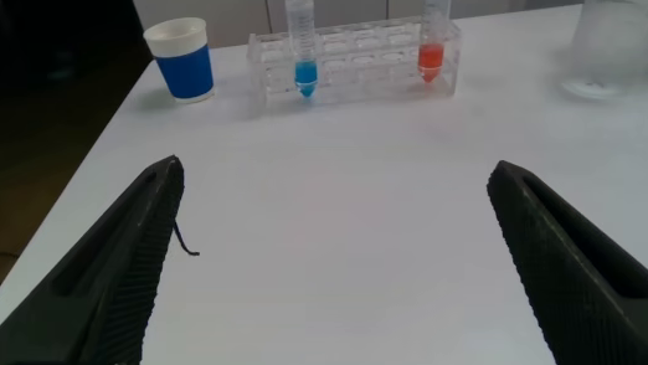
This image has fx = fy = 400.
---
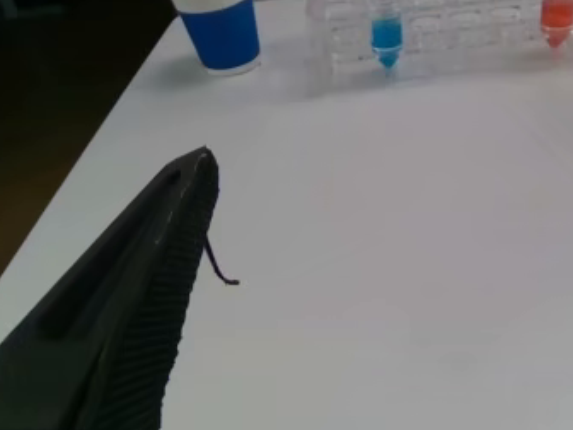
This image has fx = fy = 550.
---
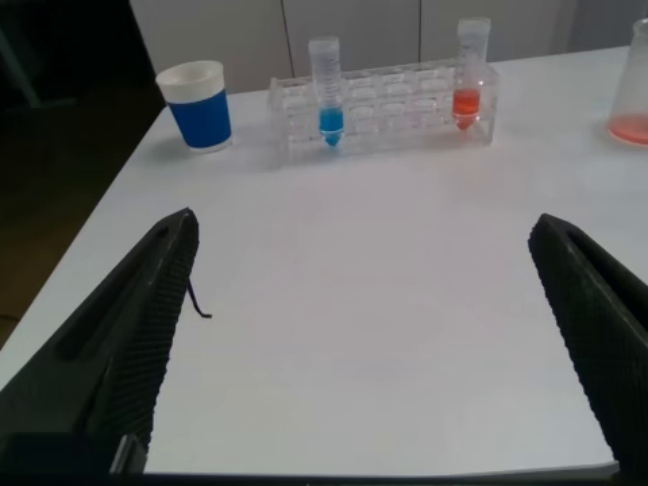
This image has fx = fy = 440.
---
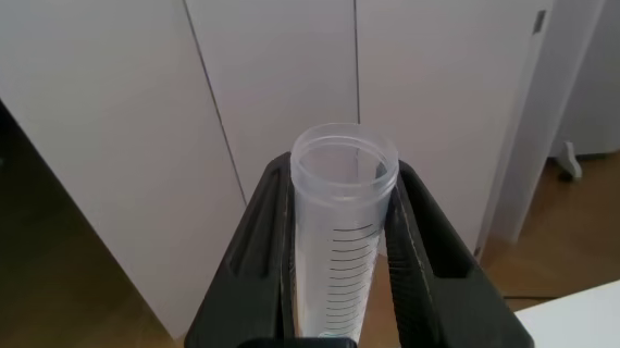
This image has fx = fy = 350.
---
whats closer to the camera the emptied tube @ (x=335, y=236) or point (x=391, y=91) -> The emptied tube @ (x=335, y=236).
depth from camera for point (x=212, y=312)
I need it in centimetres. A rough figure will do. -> Approx. 7 cm.
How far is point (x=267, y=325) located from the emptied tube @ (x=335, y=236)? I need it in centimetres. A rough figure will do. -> Approx. 4 cm.
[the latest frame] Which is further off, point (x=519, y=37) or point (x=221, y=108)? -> Point (x=221, y=108).
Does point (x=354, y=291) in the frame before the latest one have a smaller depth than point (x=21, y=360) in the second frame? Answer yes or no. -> No.
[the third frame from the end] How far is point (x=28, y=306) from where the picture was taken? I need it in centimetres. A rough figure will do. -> Approx. 37 cm.
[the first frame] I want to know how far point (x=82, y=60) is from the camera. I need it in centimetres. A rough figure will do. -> Approx. 277 cm.
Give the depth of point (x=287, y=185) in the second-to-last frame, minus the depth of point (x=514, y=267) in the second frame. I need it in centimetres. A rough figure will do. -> 16 cm.
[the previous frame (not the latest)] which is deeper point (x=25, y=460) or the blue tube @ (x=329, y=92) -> The blue tube @ (x=329, y=92).
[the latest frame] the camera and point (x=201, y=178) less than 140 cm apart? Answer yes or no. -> Yes.
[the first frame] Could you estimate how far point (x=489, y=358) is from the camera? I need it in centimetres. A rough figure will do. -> Approx. 25 cm.
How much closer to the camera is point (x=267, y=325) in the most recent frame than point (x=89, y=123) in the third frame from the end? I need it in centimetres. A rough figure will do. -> 214 cm.
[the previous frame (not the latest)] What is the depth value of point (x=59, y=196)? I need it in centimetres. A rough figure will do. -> Approx. 208 cm.
